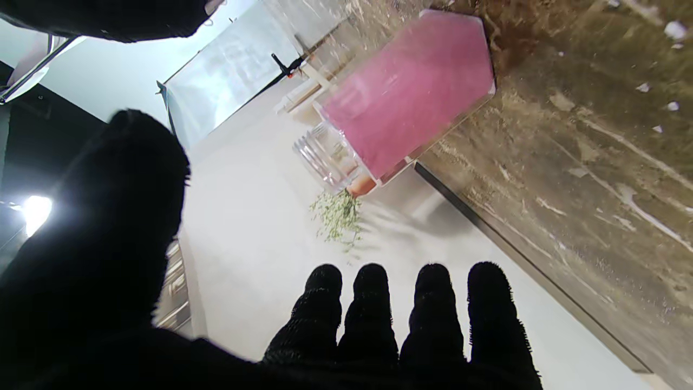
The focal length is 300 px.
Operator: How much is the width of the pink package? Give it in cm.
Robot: About 6.7 centimeters.
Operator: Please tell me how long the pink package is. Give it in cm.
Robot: About 10.2 centimeters.
